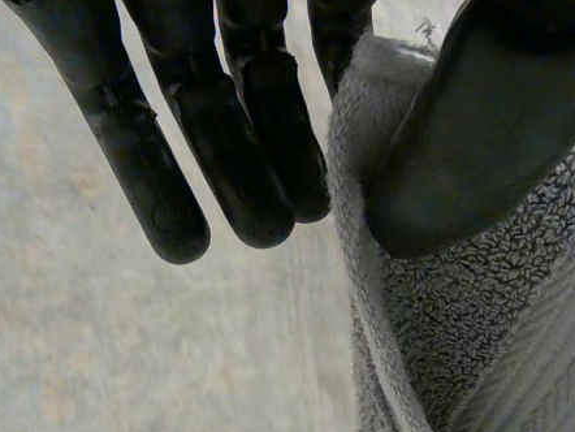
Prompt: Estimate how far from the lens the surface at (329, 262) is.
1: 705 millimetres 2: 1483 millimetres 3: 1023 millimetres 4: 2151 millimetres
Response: 1

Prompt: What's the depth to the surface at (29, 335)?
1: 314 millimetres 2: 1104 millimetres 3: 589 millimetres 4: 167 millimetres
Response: 3

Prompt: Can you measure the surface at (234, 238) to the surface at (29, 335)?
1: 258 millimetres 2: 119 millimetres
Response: 1

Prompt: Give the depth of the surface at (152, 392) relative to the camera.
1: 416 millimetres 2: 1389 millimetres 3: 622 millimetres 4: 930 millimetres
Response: 3

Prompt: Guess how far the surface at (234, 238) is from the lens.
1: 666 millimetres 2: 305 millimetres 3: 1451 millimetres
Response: 1

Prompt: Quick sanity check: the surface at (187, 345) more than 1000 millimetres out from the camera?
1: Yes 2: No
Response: 2

